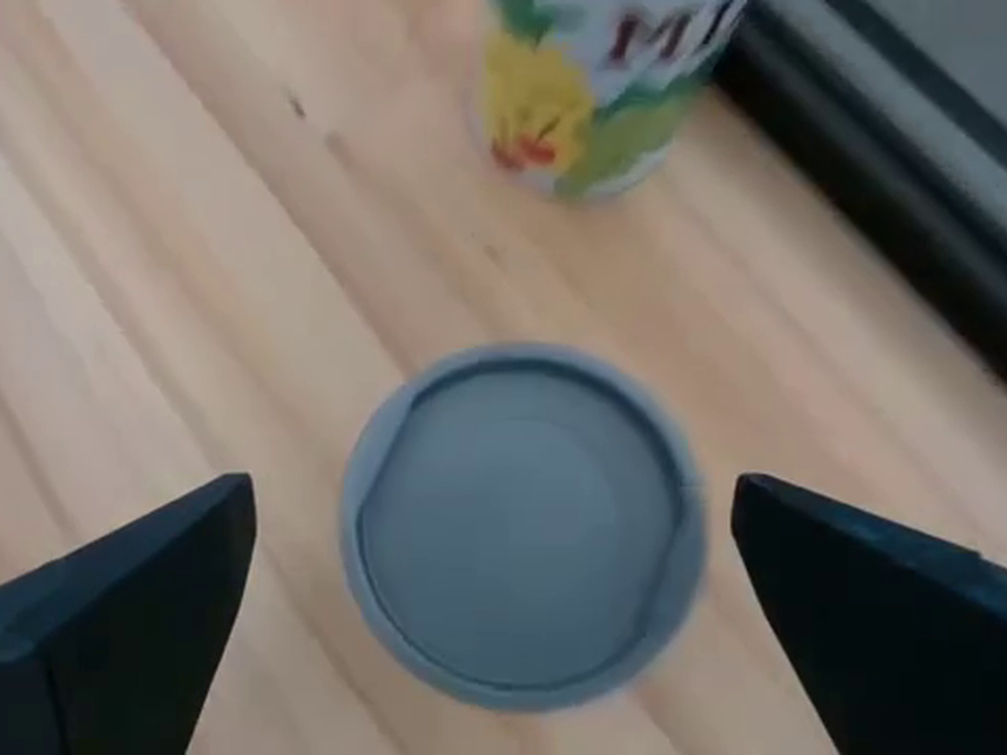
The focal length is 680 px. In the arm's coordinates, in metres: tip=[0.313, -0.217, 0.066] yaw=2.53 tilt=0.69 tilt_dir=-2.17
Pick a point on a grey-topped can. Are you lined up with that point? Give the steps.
Grey-topped can: at (523, 521)
Going straight down, the gripper lands at: (495, 518)
Gap right in the image ≈ 0.006 m
Gap up in the image ≈ -0.001 m
Image right, in the arm's axes = (cos(yaw), sin(yaw)) = (cos(2.53), sin(2.53)) = (-0.819, 0.574)
Image up, in the arm's axes = (-sin(yaw), cos(yaw)) = (-0.574, -0.819)
Move = gap right × image right + gap up × image up = 0.006 × (-0.819, 0.574) + (-0.001) × (-0.574, -0.819) = (-0.004, 0.004) m
Goal = tip + move = (0.313, -0.217) + (-0.004, 0.004) = (0.309, -0.213) m
Distance to move = √((-0.004)² + 0.004²) = 0.006 m
Lined up (within 0.02 m)? 0.006 < 0.02, so yes
